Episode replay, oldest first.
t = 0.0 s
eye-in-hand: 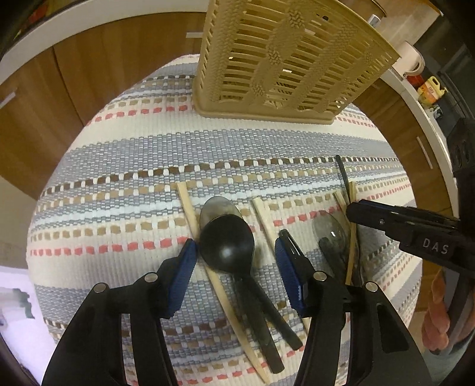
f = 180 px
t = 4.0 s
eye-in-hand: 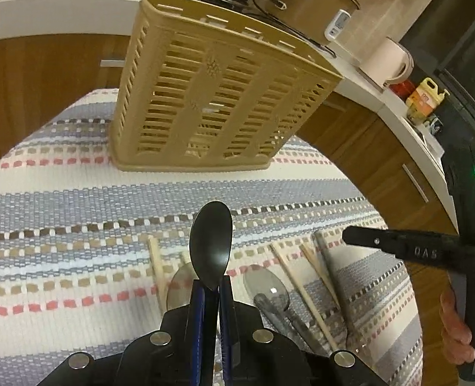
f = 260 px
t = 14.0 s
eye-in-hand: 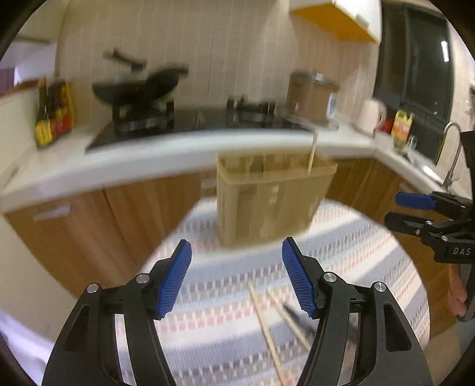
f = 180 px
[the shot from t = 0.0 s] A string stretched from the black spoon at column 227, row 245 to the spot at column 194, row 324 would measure 6.8 centimetres.
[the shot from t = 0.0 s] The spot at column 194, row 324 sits 10.8 centimetres from the camera.
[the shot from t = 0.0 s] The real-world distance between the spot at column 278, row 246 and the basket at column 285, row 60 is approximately 13.7 centimetres.
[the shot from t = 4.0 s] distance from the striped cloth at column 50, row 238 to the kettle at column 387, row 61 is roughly 121.8 centimetres
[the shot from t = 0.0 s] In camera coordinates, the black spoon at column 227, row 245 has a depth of 11.0 centimetres.
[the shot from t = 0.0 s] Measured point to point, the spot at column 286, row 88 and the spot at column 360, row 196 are 15.3 centimetres apart.
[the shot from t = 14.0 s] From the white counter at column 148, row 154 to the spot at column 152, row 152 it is 1.0 centimetres.
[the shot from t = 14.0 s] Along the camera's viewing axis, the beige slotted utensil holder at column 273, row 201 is 25.3 centimetres out.
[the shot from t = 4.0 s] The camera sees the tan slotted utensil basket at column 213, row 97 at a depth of 19.0 centimetres.
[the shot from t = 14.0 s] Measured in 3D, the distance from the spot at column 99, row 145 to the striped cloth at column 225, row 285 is 42.6 centimetres.
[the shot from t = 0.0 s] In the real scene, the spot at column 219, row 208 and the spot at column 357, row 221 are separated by 13.3 centimetres, point to point.
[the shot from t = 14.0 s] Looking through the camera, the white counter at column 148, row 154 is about 32.1 centimetres away.
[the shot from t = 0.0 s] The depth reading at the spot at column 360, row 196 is 18.8 centimetres.
